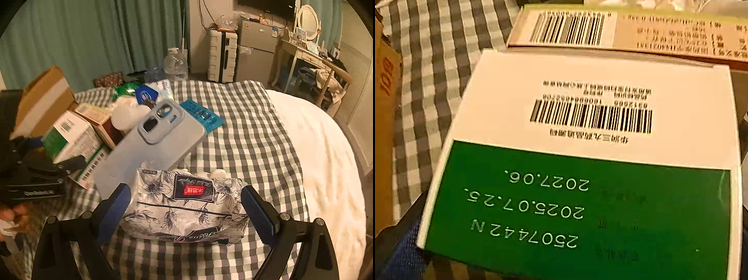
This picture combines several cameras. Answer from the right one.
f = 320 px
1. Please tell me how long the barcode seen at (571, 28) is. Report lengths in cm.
2.7 centimetres
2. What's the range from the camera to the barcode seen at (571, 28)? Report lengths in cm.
12.2 centimetres
